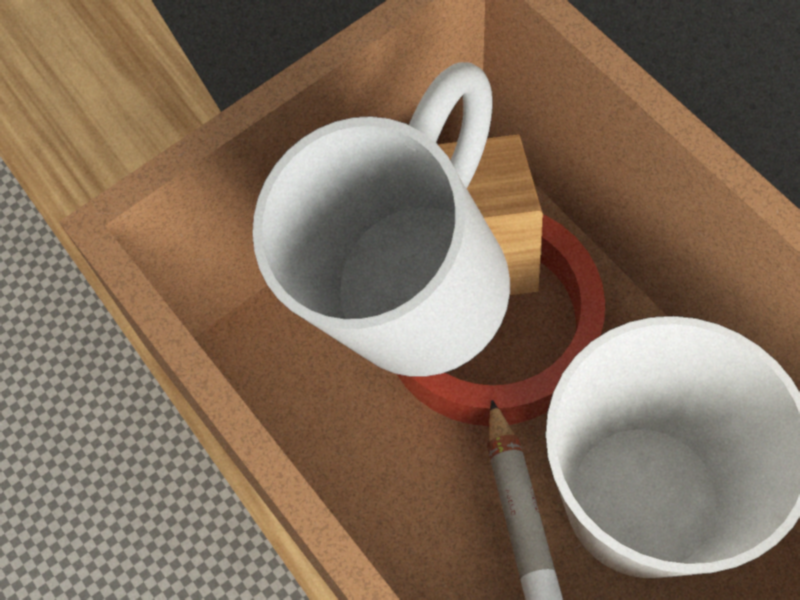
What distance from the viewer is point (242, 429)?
362 millimetres

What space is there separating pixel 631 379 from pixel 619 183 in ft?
0.265

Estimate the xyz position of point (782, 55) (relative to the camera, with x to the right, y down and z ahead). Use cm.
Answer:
(18.9, -12.1, 55.3)

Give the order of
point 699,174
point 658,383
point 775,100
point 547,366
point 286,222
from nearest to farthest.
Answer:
point 286,222, point 699,174, point 658,383, point 547,366, point 775,100

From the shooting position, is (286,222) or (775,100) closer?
(286,222)

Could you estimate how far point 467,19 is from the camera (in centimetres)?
45.5

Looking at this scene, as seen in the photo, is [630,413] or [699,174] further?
[630,413]

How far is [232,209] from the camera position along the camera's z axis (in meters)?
0.444

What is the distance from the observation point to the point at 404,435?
1.575 ft

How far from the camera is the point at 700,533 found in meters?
0.453

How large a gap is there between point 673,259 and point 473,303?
0.127 m

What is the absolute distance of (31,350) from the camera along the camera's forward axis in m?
1.323

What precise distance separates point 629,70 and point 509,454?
0.153 metres

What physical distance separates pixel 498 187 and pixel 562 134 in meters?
0.051

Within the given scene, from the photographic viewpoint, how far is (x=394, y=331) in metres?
0.341

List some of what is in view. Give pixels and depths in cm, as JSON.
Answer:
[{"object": "cup", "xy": [676, 448], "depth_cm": 46.8}]

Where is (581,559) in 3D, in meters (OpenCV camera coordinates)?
(0.074, 0.105, 0.455)

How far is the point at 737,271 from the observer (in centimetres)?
42.0
